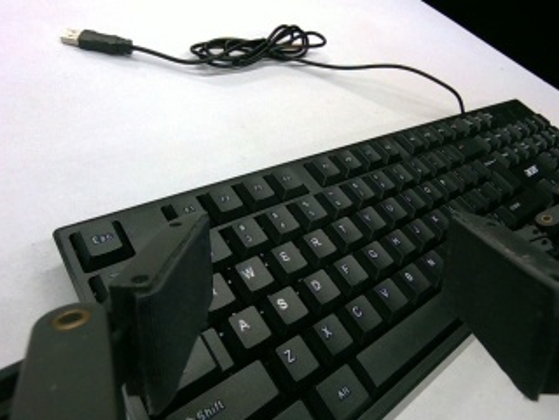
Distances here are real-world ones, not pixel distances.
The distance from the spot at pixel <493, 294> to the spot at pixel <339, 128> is 229 mm.
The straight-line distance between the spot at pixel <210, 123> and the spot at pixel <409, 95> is 211 mm.
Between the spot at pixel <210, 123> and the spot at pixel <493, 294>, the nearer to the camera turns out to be the spot at pixel <493, 294>.
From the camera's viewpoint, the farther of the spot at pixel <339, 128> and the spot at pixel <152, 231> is the spot at pixel <339, 128>.
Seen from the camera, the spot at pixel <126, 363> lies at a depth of 67 mm.
